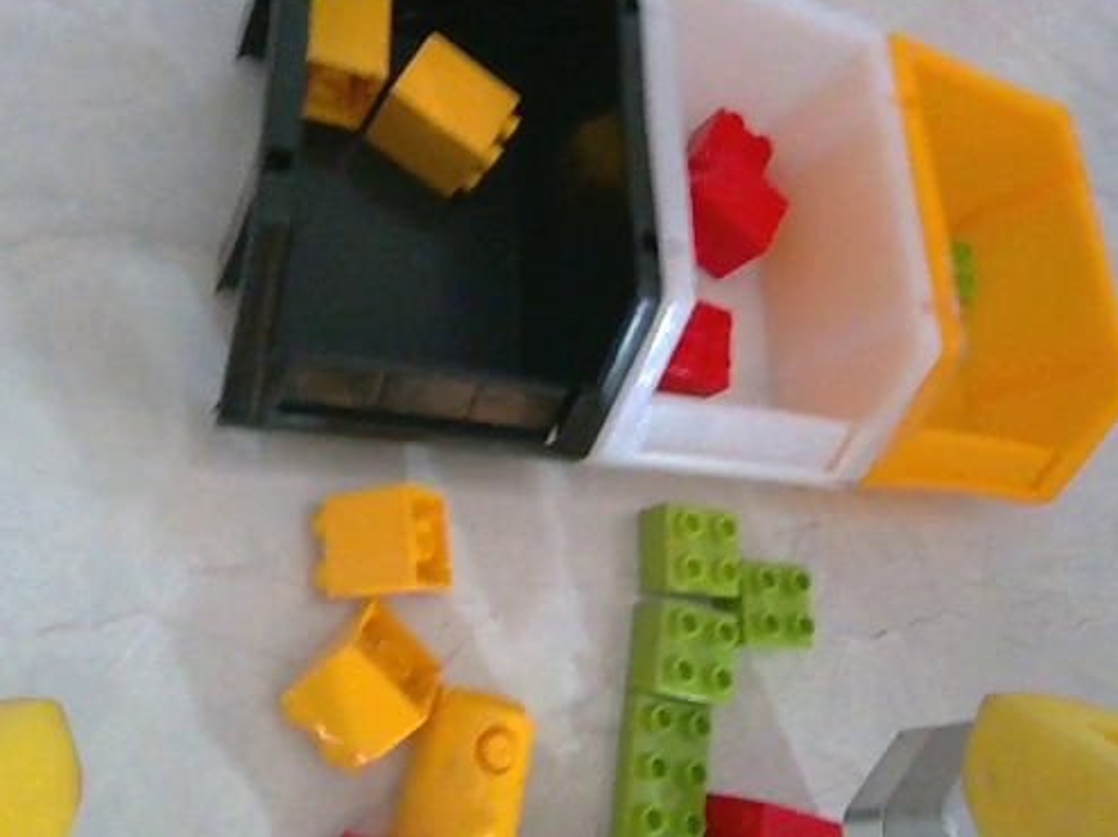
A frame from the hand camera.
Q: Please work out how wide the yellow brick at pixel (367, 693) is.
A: 4.0cm wide.
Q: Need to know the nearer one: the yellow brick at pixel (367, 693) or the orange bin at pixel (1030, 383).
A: The yellow brick is closest.
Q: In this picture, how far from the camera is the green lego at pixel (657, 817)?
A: It's roughly 29.3cm from the lens.
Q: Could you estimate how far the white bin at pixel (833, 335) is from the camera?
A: It's 35.4cm away.
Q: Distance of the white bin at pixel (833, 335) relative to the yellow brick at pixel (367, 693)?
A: I'd say 22.7cm.
